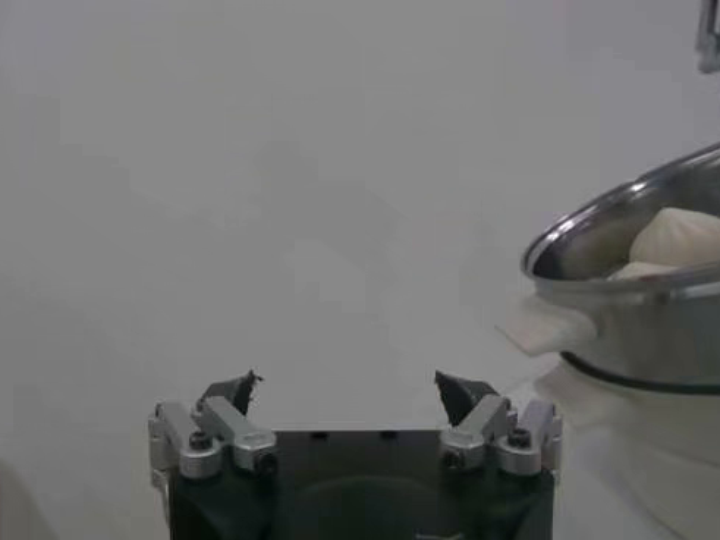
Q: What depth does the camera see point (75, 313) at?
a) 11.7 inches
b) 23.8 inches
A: b
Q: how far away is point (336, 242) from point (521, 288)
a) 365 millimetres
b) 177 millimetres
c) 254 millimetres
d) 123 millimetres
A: c
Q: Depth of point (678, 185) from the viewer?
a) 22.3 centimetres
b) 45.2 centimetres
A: b
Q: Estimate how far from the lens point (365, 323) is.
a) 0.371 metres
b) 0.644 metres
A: b
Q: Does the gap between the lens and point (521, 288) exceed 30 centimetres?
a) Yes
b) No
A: a
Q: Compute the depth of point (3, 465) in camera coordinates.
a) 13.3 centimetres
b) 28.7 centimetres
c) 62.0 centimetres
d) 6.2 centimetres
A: c
